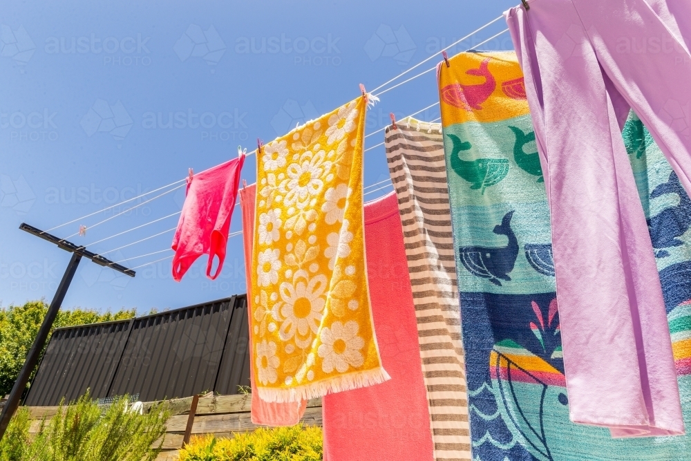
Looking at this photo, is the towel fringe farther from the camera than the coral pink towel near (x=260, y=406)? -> nope
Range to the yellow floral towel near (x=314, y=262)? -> 2.31 m
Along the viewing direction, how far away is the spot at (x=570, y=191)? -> 1.65 m
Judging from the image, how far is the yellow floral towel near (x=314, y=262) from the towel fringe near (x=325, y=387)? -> 0.49 m
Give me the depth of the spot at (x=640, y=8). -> 1.77 m
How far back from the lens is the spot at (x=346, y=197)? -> 2.32 m
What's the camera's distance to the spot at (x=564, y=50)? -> 1.86 m
